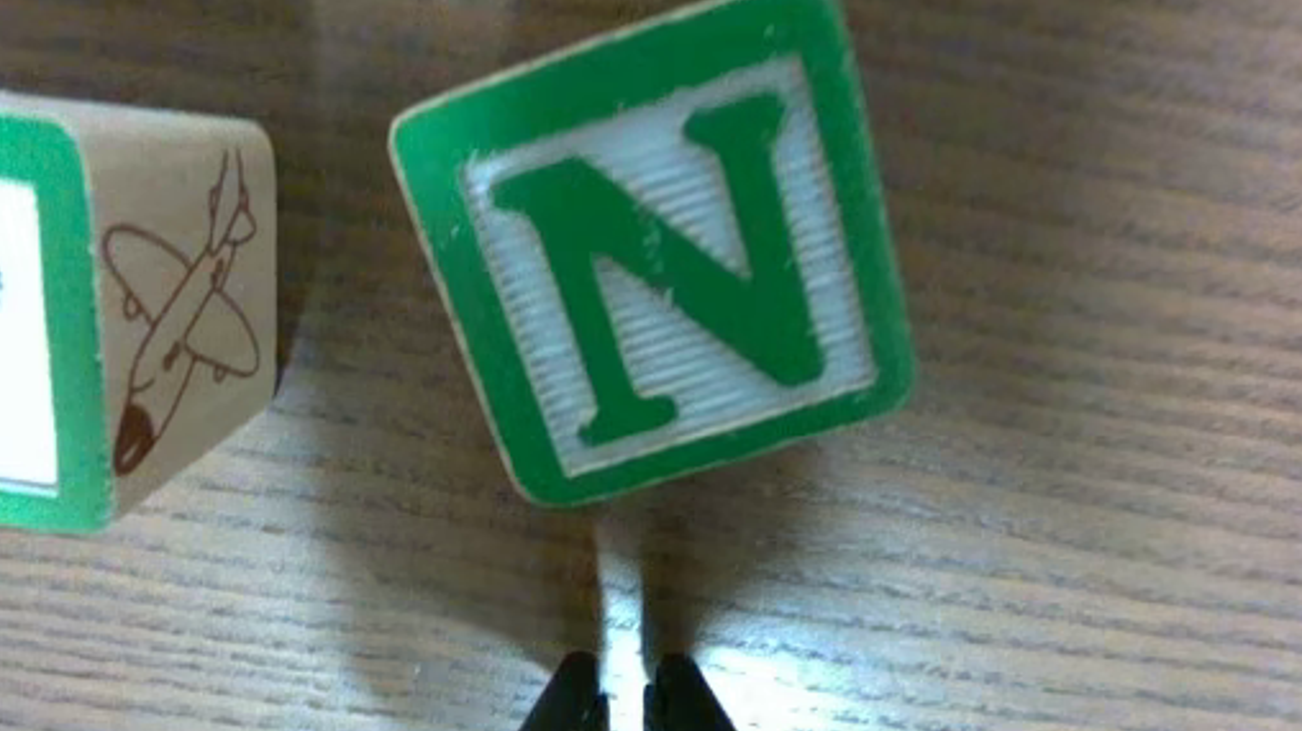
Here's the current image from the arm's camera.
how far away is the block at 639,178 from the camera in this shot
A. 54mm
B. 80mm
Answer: A
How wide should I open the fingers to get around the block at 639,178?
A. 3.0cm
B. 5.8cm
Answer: A
